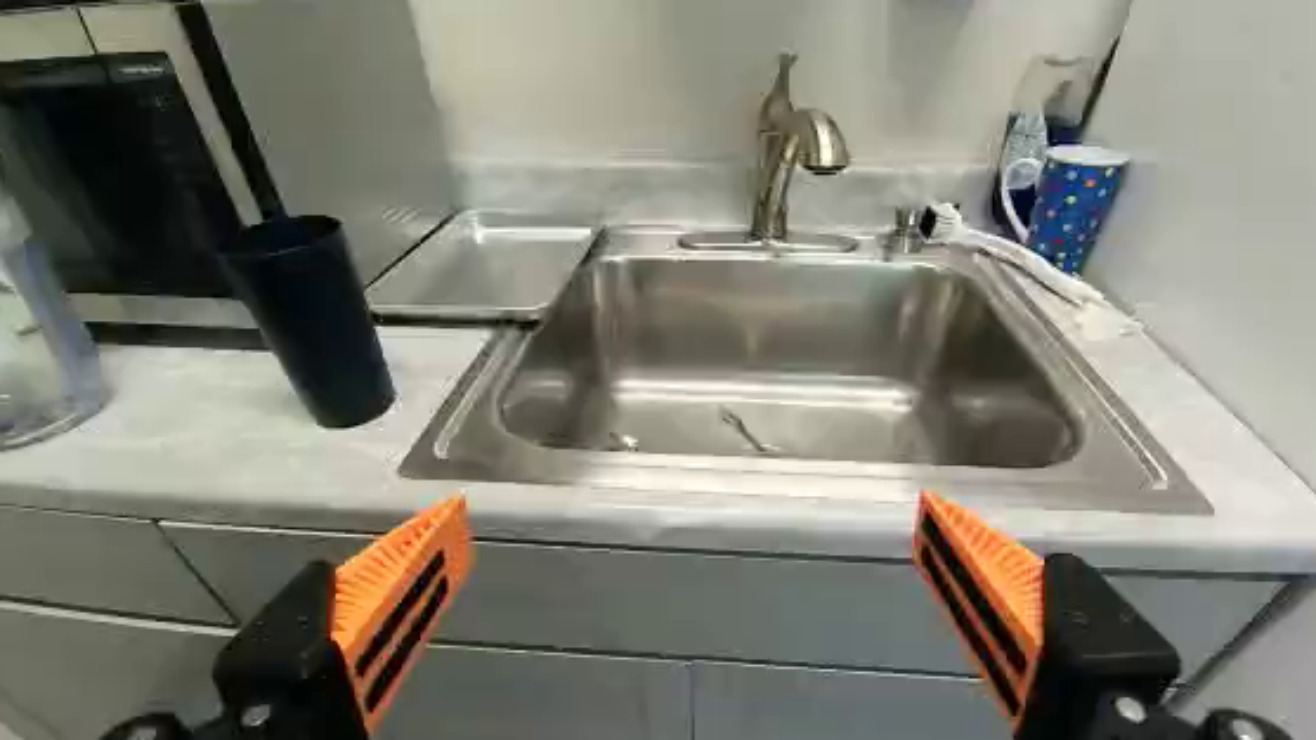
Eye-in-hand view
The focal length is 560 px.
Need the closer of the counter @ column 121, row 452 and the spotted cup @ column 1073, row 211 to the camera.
the counter
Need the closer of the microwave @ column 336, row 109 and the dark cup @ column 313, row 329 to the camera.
the dark cup
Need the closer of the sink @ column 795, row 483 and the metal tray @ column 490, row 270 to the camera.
the sink
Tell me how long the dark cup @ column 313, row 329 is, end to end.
I make the dark cup @ column 313, row 329 about 0.175m.
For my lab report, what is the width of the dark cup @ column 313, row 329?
Around 0.082m across.
